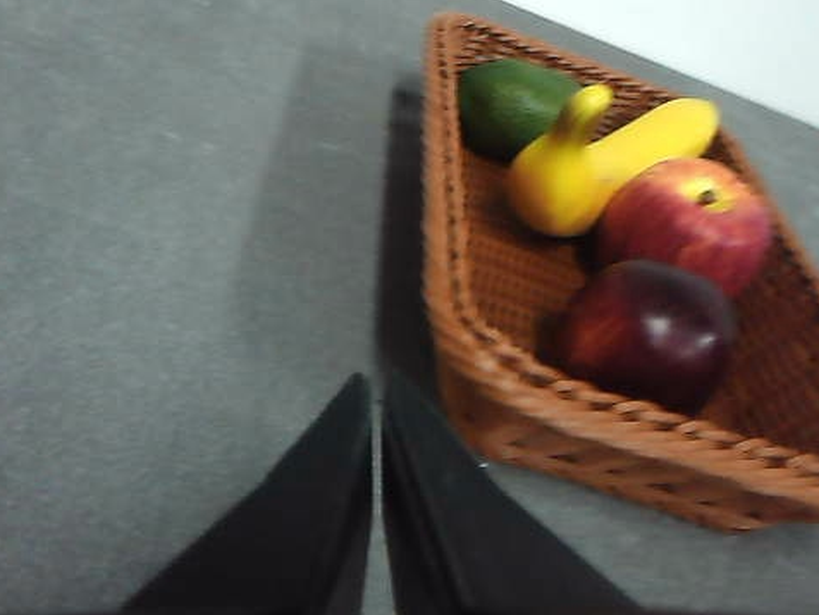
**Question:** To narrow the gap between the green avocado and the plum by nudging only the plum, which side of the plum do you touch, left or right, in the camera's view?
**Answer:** right

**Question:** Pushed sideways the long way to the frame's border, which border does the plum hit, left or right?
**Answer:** left

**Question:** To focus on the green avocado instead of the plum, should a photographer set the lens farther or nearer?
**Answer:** farther

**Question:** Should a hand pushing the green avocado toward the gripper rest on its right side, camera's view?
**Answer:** yes

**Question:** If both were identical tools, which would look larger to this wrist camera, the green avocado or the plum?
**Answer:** the plum

